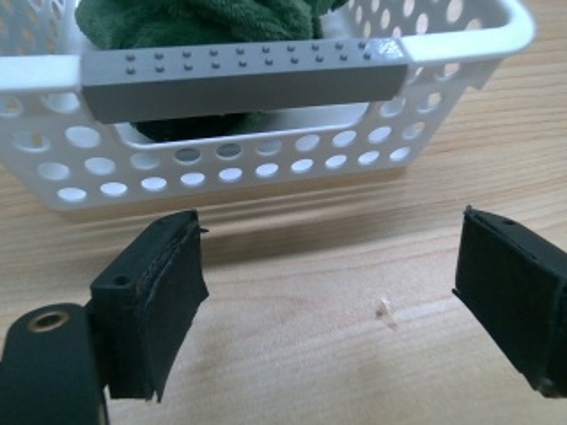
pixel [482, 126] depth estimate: 19.5 centimetres
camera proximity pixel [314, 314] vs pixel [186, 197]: Pixel [314, 314]
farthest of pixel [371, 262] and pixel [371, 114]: Pixel [371, 262]
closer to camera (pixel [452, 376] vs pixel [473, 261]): Pixel [473, 261]
